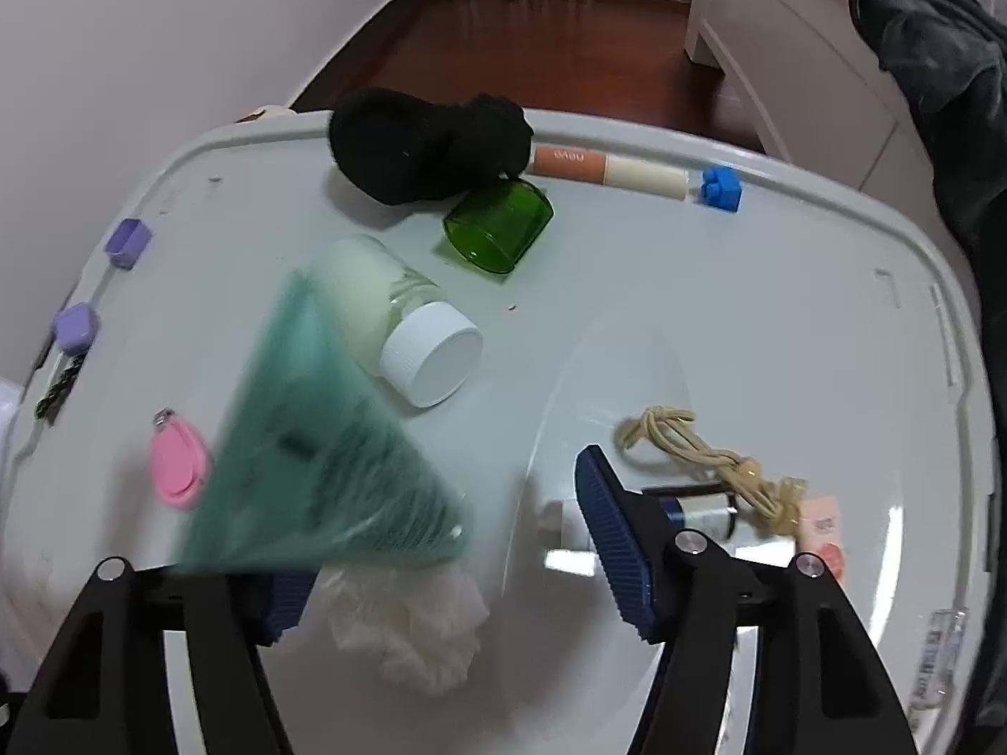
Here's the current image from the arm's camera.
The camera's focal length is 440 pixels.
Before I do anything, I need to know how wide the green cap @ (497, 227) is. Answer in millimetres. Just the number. 38
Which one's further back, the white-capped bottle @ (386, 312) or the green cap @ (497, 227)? green cap
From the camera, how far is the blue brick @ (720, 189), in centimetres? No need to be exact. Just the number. 19
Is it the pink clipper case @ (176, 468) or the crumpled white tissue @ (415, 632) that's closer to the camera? crumpled white tissue
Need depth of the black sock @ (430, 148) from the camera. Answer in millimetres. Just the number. 181
